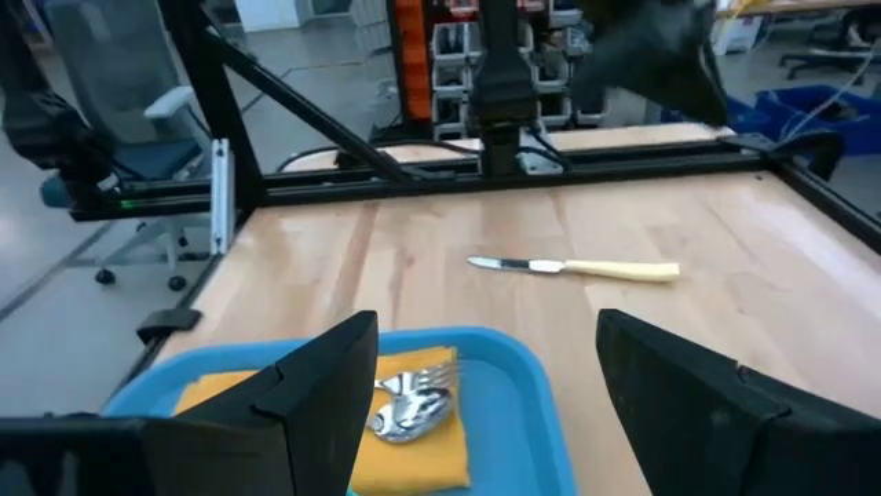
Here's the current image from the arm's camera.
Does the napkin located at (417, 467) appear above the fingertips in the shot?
No.
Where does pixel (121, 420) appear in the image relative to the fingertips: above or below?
In the image, pixel (121, 420) is below the fingertips.
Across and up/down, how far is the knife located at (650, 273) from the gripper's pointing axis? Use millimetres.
To center the knife located at (650, 273) on the tool axis, the gripper moves 195 mm right and 123 mm down.
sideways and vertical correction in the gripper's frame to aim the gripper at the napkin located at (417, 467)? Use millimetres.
The gripper should go 28 mm left and 188 mm down.
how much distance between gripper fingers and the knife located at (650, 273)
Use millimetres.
Distance is 387 mm.
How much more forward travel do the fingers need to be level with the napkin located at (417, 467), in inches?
Approximately 5.3 in.
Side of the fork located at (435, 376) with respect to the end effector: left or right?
Left, that's it.
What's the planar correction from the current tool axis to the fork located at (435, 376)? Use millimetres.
The in-plane displacement from the gripper axis to the fork located at (435, 376) amounts to 17 mm left and 162 mm down.
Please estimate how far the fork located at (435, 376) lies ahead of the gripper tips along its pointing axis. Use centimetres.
Roughly 19.8 cm.
